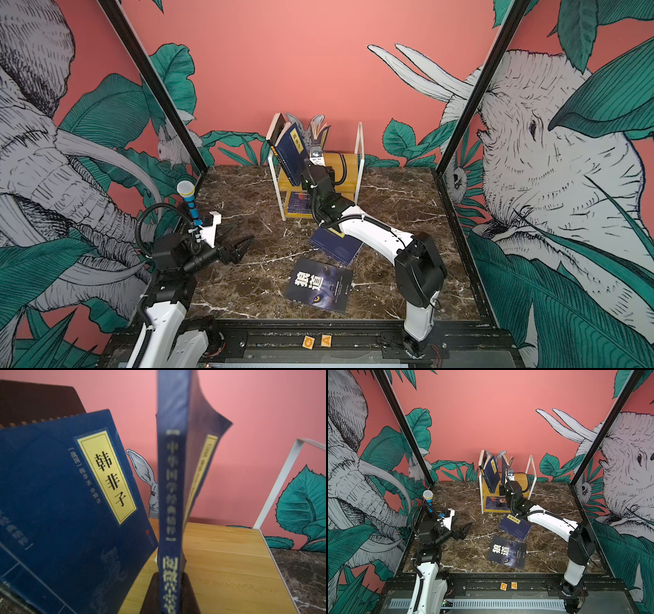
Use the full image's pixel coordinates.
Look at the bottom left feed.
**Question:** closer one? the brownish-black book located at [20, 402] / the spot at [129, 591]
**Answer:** brownish-black book located at [20, 402]

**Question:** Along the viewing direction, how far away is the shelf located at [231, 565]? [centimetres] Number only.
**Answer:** 20.4

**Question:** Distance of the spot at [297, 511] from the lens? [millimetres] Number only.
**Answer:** 406

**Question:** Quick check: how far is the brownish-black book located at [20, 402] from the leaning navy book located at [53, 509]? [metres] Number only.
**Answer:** 0.081

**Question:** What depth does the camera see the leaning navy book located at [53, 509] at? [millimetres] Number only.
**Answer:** 113

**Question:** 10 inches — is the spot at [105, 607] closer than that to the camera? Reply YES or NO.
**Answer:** YES

